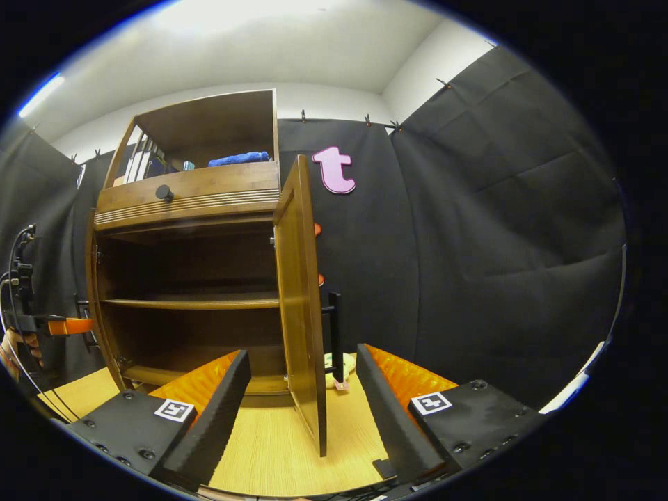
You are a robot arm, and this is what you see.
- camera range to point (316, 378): 21.9 cm
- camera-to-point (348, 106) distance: 183.9 cm
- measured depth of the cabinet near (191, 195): 46.1 cm
